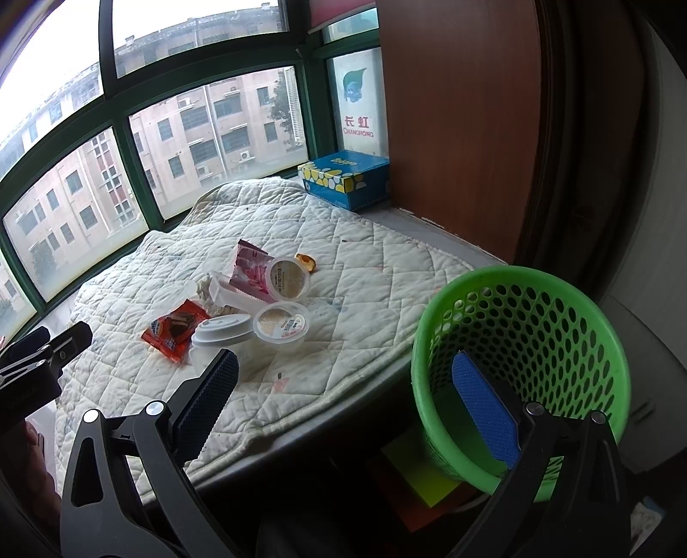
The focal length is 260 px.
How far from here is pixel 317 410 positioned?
25.1cm

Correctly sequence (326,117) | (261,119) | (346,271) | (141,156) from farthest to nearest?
(326,117), (261,119), (141,156), (346,271)

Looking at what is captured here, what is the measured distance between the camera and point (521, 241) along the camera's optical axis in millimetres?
340

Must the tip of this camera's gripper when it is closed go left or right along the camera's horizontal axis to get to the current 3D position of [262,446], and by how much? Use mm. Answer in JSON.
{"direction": "left", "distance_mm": 86}

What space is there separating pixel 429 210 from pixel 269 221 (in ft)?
1.170

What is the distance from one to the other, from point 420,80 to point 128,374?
67.0 cm

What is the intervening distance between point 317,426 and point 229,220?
22.57 inches

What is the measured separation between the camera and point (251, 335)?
292 mm

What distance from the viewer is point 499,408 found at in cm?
6.9

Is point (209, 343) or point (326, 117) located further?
point (326, 117)

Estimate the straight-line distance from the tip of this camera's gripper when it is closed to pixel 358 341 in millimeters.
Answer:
184

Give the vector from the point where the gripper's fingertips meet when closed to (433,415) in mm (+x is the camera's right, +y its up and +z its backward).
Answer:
(68, -71, -49)

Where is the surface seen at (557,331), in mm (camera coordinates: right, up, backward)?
(293, -75, -274)

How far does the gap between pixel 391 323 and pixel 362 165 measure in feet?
1.308

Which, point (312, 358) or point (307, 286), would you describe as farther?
point (307, 286)

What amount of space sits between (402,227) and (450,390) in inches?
12.36

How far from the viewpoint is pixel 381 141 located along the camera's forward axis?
0.979m

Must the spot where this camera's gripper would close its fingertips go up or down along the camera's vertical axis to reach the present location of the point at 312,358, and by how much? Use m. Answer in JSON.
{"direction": "down", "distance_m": 0.057}

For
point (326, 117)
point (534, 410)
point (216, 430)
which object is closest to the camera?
point (534, 410)

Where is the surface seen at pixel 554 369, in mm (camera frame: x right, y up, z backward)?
(306, -135, -282)

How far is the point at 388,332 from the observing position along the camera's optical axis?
311 mm

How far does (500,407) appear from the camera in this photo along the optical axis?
6.8 cm

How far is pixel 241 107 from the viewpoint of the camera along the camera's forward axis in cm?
66.9

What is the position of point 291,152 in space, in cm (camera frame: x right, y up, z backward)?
(-19.3, 44.7, -86.2)

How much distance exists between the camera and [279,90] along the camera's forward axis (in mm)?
704

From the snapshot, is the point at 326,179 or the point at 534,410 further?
the point at 326,179

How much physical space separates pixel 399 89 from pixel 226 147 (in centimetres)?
59.0
